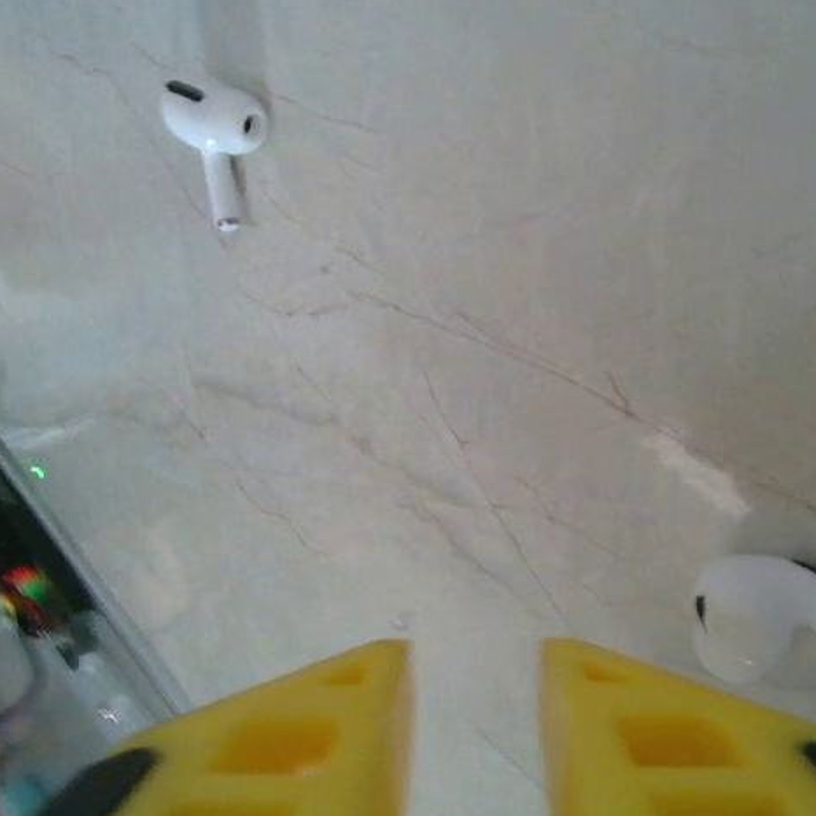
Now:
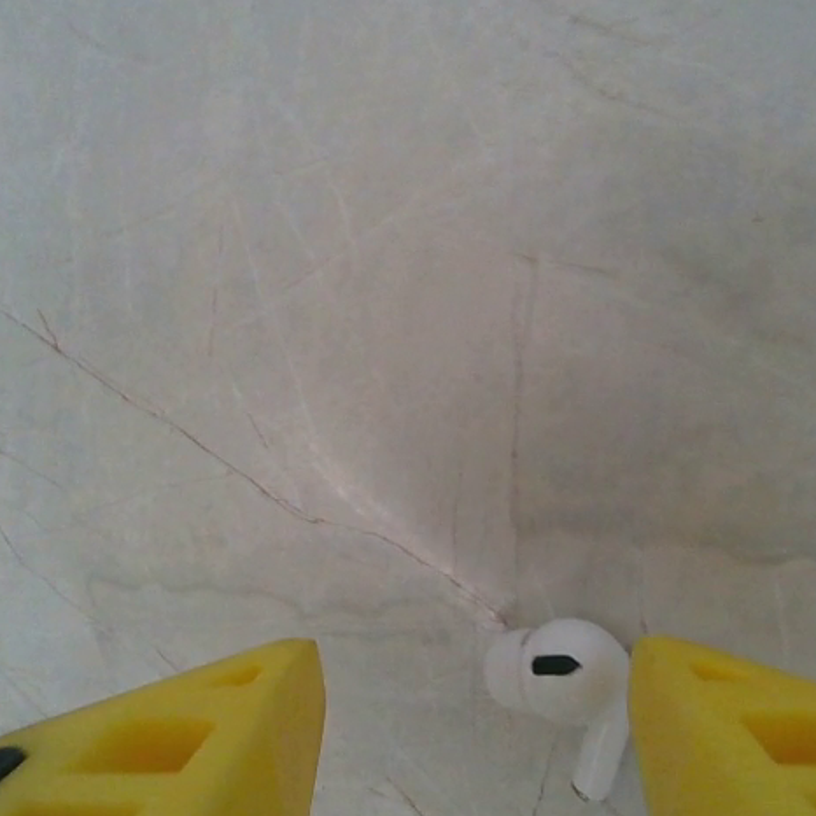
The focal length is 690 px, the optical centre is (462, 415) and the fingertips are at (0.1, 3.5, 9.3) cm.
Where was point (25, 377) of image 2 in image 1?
[586, 445]
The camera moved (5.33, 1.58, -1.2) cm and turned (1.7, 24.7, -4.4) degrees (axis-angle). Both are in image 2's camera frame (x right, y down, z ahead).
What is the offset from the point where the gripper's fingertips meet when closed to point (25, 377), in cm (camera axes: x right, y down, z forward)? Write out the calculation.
In image 1: (586, 445)
Lens distortion: small
Without the rotation = (586, 445) rotated by (-1.7, -24.7, 4.4) degrees = (280, 464)
Parallax in x = 280 − 25 = 255 px
Pixels from centre = 280 − 462 = -182 px
Depth = (focal length × move right − pixels from centre × move ahead) ÷ parallax = (690 × 5.33 − (-182) × (-1.2)) ÷ 255 = (3677.7 − 218.4) ÷ 255 = 3459.3 ÷ 255 = 13.6 cm
Right of the camera = (x − centre x) × depth ÷ focal length = (25 − 462) × 13.6 ÷ 690 = -8.6 cm
Down from the camera = (y − centre y) × depth ÷ focal length = (377 − 415) × 13.6 ÷ 690 = -0.7 cm
From the fingertips = (right, down, depth) − fingertips = (-8.6, -0.7, 13.6) − (0.1, 3.5, 9.3) = (-8.7, -4.2, 4.3) cm
Between the fingers? no
